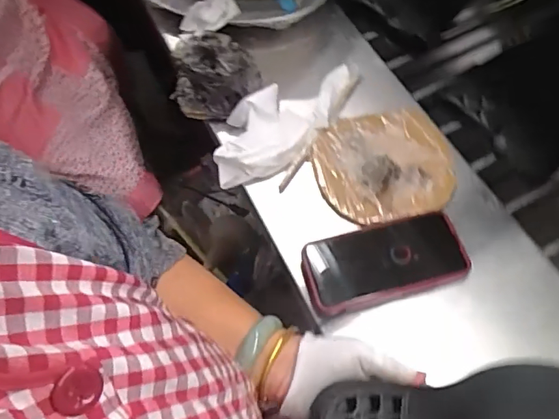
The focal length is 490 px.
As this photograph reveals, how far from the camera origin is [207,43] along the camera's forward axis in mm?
598

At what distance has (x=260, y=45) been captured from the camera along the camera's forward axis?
2.371ft

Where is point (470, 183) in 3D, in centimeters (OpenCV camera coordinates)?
(22.3, -3.0, 57.9)

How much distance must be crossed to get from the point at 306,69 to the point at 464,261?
1.283ft

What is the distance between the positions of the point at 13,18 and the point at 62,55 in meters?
0.17

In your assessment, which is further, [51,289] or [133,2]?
[133,2]

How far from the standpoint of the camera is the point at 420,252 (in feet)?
1.66

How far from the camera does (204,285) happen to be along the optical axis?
0.46 meters

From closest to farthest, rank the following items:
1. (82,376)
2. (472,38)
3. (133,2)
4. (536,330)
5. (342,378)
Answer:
(82,376) < (342,378) < (536,330) < (472,38) < (133,2)

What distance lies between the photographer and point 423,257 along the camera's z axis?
0.50 meters

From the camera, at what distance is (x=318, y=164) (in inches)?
23.21

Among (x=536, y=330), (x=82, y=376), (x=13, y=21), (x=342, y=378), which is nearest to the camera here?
(x=82, y=376)

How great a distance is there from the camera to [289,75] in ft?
2.48

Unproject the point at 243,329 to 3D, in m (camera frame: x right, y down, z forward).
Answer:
(-0.031, 0.105, 0.433)

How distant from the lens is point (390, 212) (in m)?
0.54

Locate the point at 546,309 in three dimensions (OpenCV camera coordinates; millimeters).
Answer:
(267, 100, 496)

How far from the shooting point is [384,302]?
49.7 cm

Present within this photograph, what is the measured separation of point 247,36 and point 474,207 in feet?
1.29

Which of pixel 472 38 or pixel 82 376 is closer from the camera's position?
pixel 82 376

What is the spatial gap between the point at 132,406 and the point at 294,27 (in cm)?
59.8

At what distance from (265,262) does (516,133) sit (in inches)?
17.36

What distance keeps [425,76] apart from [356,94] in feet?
0.52
